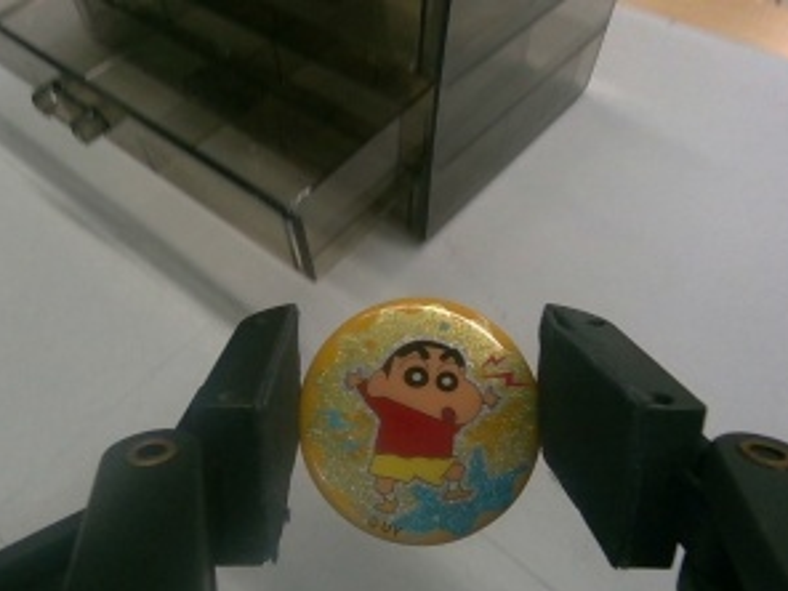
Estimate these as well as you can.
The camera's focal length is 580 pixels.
Depth of the flat-lying cartoon badge from the viewer?
8.5 centimeters.
Give me the width of the flat-lying cartoon badge, please.
3.5 centimeters.
